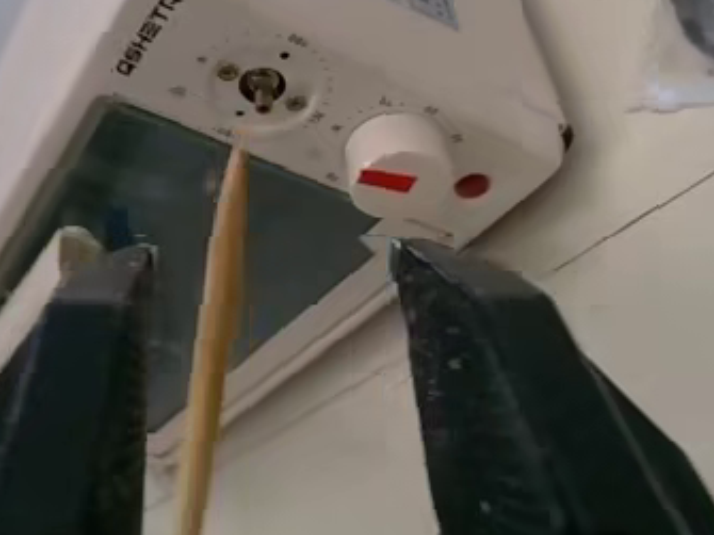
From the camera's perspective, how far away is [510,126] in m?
0.288

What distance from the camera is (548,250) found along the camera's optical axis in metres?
0.345

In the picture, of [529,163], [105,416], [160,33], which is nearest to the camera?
[105,416]

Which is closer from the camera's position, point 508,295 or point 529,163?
point 508,295

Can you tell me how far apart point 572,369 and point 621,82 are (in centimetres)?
28.4

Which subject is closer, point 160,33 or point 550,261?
point 160,33

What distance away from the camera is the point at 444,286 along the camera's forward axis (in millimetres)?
86

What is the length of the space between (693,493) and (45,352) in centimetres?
5.2

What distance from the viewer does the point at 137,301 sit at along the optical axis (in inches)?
3.17

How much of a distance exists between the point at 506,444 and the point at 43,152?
254mm

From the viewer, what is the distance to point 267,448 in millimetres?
489

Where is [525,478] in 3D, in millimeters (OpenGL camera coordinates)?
(13, -16, -68)

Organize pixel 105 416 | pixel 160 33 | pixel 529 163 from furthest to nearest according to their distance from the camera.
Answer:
pixel 529 163, pixel 160 33, pixel 105 416

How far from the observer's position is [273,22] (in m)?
0.247

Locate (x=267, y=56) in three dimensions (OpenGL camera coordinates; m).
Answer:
(-0.028, 0.065, -0.256)

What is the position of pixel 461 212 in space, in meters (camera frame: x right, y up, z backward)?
(0.037, 0.021, -0.314)

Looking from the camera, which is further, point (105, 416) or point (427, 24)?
point (427, 24)

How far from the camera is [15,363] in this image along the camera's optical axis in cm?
7.0

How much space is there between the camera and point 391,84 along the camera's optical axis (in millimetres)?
268

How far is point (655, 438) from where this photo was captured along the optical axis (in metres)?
0.071

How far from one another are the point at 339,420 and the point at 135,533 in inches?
14.40

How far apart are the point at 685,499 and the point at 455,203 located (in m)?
0.246
